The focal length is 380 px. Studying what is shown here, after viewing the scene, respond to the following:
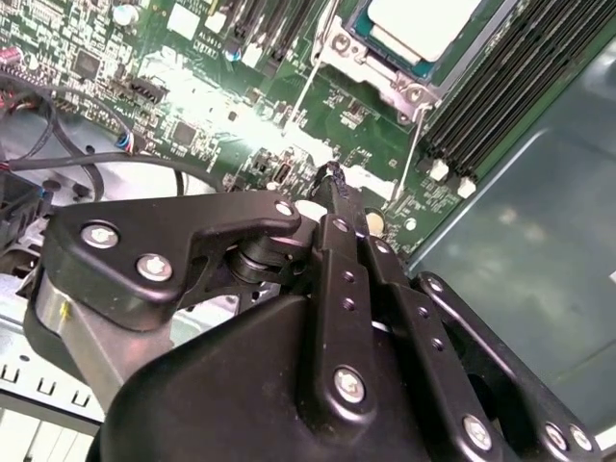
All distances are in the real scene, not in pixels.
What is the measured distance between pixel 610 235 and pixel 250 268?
0.138m

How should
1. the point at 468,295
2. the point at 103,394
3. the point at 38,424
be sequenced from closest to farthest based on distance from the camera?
the point at 103,394, the point at 468,295, the point at 38,424

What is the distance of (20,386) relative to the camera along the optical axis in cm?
20.8

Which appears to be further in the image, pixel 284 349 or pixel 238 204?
pixel 238 204

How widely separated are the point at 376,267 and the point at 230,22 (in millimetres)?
139

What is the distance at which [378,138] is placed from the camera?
0.718 ft

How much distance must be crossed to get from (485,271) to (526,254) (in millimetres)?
24

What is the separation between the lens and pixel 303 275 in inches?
4.49

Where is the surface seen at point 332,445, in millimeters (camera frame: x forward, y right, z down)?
(61, 4, 35)

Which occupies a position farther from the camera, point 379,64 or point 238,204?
point 379,64

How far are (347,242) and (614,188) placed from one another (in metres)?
0.120

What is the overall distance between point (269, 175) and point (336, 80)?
6.7cm

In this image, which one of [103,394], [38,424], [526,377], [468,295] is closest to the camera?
[103,394]

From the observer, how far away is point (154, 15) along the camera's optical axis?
0.618 feet

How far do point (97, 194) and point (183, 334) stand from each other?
0.339ft

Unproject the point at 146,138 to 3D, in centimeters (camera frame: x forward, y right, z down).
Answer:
(22.1, -9.3, -5.2)

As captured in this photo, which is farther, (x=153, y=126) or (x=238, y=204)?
(x=153, y=126)

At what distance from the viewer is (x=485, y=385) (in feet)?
0.340

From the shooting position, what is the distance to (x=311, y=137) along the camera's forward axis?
0.219 meters

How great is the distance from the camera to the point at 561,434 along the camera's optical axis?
0.276ft

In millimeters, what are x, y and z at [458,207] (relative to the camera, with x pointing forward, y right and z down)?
(239, 95, -13)

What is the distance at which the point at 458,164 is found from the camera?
0.709 ft

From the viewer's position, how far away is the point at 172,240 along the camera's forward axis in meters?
0.082
